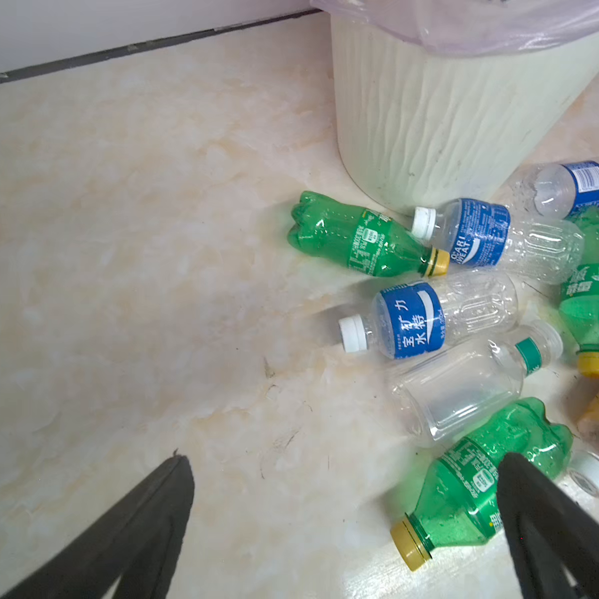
Operator: If a hook dragged the round cream-white ribbed plastic bin @ (441, 121) horizontally until it reached the nearer side edge of the picture, would it move left or right?
Robot: Right.
Operator: If the green bottle @ (453, 518) were nudged toward the picture's centre line, which way would it travel, left or right?
Robot: Left.
